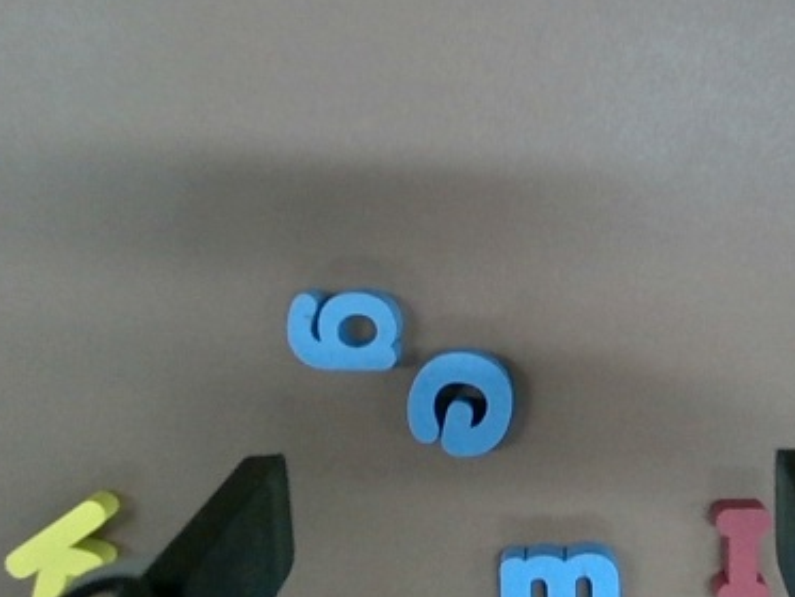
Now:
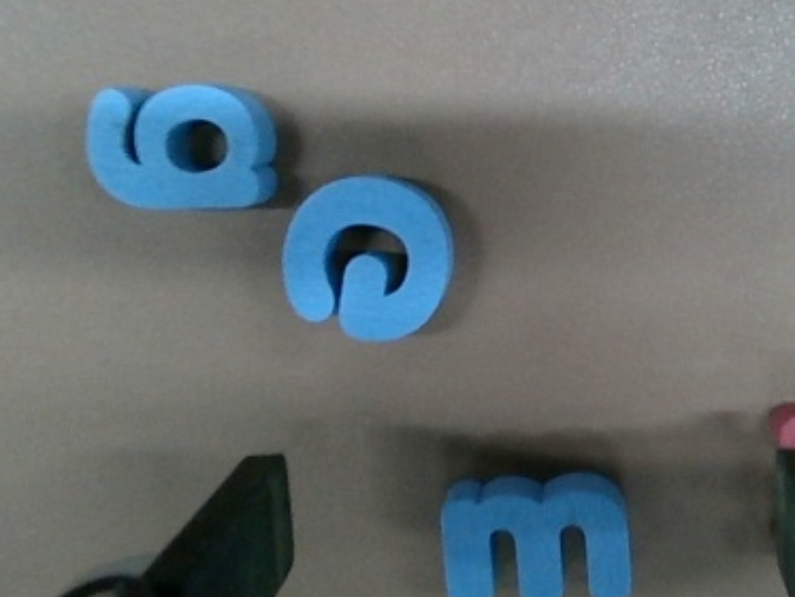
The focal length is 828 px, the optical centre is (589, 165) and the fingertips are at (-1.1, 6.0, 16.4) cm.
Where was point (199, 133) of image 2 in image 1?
[359, 323]
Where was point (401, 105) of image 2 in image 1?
[484, 306]
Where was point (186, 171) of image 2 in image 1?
[349, 346]
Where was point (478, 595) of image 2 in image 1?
out of view
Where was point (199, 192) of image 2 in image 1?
[357, 360]
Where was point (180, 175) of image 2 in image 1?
[345, 349]
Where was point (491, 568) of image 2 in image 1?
out of view
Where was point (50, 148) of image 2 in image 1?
[260, 327]
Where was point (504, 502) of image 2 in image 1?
[541, 560]
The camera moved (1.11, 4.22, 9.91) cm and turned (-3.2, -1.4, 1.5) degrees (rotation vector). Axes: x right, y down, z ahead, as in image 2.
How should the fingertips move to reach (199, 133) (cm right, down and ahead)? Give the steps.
Same point in image 1: (359, 323)
Lens distortion: small
Without the rotation = (359, 323) rotated by (3.2, 1.4, -1.5) degrees = (386, 280)
Disparity in x = 386 - 199 = 187 px
Pixels from centre = 386 - 589 = -203 px
Depth = (focal length * move right - pixels from centre * move ahead) / disparity = (828 * 1.11 - (-203) * 9.91) / 187 = (919.08 - (-2011.73)) / 187 = 2930.81 / 187 = 15.7 cm
Right of the camera = (x - centre x) * depth / focal length = (199 - 589) * 15.7 / 828 = -7.4 cm
Down from the camera = (y - centre y) * depth / focal length = (133 - 165) * 15.7 / 828 = -0.6 cm
From the fingertips = (right, down, depth) - fingertips = (-7.4, -0.6, 15.7) - (-1.1, 6.0, 16.4) = (-6.3, -6.6, -0.7) cm
Between the fingers? no
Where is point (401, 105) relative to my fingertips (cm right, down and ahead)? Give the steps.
Same point in image 1: (484, 306)
Lens distortion: small
Without the rotation = (484, 306) rotated by (3.2, 1.4, -1.5) degrees = (508, 261)
Disparity in y = 261 - 105 = 156 px
Pixels from centre = 261 - 165 = 96 px
Depth = (focal length * move down - pixels from centre * move ahead) / disparity = (828 * 4.22 - 96 * 9.91) / 156 = (3494.16 - 951.36) / 156 = 2542.8 / 156 = 16.3 cm
Right of the camera = (x - centre x) * depth / focal length = (401 - 589) * 16.3 / 828 = -3.7 cm
Down from the camera = (y - centre y) * depth / focal length = (105 - 165) * 16.3 / 828 = -1.2 cm
From the fingertips = (right, down, depth) - fingertips = (-3.7, -1.2, 16.3) - (-1.1, 6.0, 16.4) = (-2.6, -7.2, -0.1) cm
Between the fingers? no
